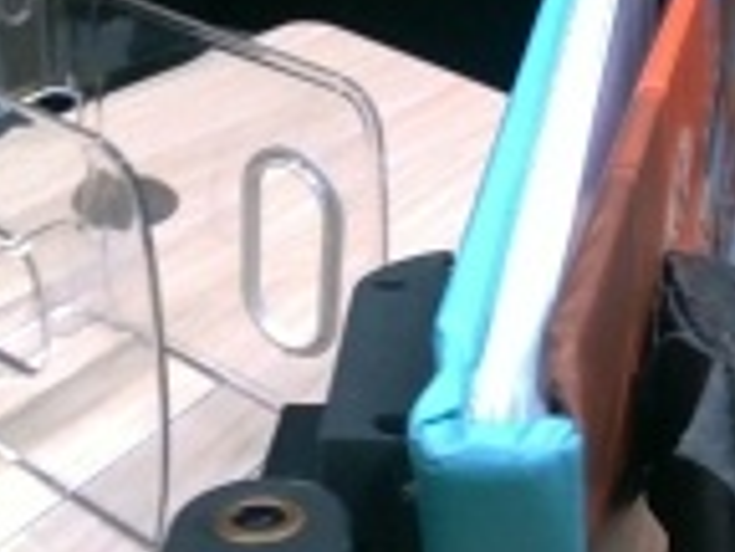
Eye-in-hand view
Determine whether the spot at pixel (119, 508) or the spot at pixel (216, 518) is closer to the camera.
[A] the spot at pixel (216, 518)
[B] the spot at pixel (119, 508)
A
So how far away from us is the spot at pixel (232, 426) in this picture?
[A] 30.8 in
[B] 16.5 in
B
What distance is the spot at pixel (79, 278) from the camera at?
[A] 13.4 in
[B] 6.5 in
A
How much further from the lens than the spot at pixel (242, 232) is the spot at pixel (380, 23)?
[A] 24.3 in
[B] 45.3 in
B
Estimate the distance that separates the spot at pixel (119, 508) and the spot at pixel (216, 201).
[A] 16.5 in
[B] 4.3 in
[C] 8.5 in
B
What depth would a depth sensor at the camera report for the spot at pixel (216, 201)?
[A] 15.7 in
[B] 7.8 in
A
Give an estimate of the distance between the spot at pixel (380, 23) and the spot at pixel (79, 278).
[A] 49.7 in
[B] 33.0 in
A
